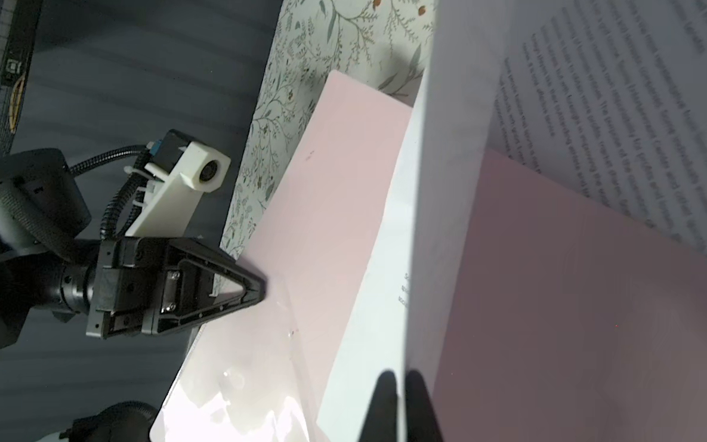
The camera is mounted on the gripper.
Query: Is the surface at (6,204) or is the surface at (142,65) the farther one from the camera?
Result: The surface at (142,65)
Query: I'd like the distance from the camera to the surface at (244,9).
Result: 65.0 centimeters
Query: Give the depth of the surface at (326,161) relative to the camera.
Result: 29.3 centimeters
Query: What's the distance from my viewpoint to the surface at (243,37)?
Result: 66.6 centimeters
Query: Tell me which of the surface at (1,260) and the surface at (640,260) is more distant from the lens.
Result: The surface at (1,260)
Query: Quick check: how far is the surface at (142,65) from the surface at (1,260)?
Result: 39.2 centimeters
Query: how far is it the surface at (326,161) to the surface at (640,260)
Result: 20.5 centimeters
